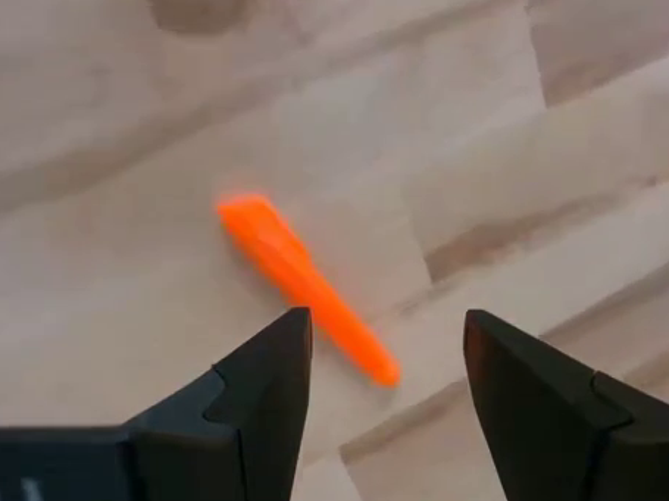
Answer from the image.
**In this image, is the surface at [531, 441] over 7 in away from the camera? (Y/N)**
N

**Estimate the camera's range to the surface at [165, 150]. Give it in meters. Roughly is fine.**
0.14 m

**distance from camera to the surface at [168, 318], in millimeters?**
150 mm

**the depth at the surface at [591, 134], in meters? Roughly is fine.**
0.18 m

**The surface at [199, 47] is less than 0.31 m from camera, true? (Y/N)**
Y

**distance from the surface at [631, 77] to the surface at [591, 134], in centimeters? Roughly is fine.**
3 cm

